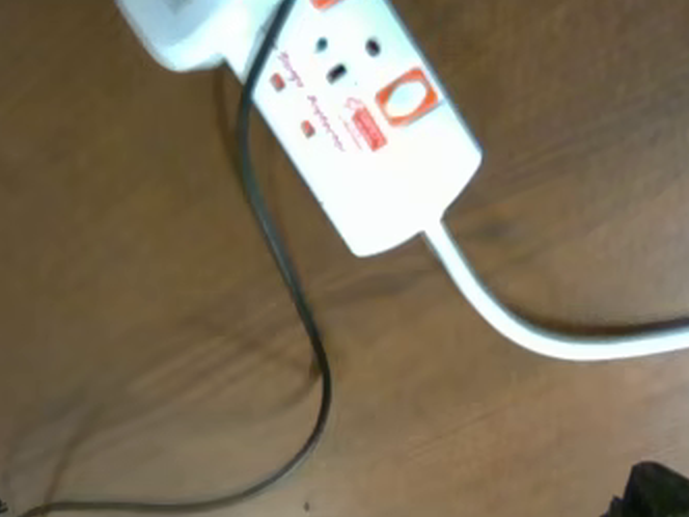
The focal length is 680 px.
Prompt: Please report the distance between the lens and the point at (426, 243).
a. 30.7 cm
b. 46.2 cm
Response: a

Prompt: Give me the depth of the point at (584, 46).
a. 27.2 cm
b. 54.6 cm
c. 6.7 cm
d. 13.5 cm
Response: a

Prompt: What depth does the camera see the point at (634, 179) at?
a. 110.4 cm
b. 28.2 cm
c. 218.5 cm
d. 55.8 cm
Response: b

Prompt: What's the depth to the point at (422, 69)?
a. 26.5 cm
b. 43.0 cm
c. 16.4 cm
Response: a

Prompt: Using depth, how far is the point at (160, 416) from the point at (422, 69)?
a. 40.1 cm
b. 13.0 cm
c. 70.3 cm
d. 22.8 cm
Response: d

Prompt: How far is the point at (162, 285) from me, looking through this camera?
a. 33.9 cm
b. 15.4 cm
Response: a

